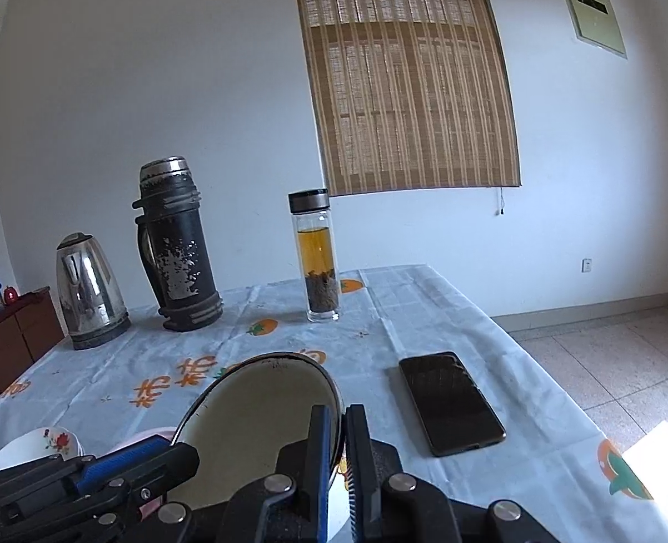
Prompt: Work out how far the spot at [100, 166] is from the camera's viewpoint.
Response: ~171.1 cm.

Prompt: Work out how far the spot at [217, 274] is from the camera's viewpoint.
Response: ~191.6 cm.

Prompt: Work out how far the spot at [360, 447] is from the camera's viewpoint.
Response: ~8.7 cm.

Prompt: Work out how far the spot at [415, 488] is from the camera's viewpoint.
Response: ~6.9 cm.

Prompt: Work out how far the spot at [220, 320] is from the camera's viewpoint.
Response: ~63.5 cm.

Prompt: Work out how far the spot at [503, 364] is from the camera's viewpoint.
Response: ~37.3 cm.

